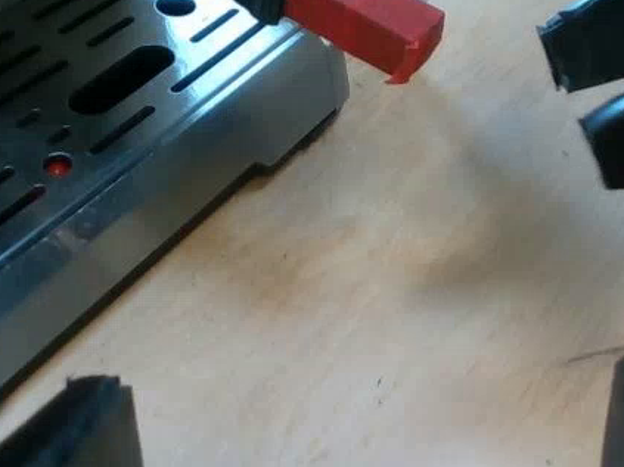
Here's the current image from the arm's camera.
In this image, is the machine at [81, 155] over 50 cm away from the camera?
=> no
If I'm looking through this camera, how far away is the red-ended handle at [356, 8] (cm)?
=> 26.1 cm
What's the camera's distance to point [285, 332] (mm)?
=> 376 mm
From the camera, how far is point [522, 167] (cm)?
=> 45.9 cm
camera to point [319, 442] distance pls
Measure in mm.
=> 343 mm
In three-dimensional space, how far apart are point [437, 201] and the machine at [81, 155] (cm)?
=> 17.3 cm
